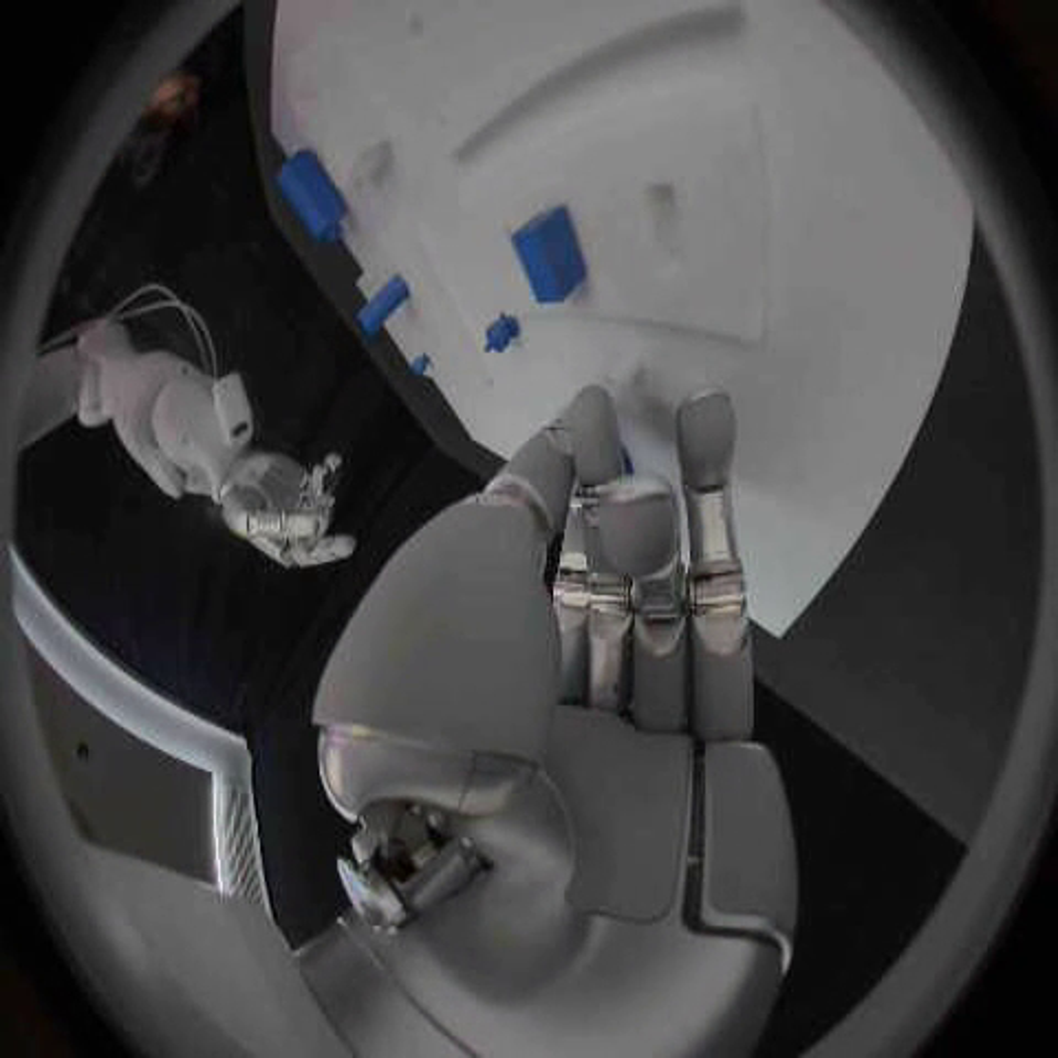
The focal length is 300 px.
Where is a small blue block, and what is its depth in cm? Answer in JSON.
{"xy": [549, 252], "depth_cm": 7.6}
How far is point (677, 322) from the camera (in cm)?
7.9
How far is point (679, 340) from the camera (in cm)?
8.9
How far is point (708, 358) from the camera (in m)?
0.09
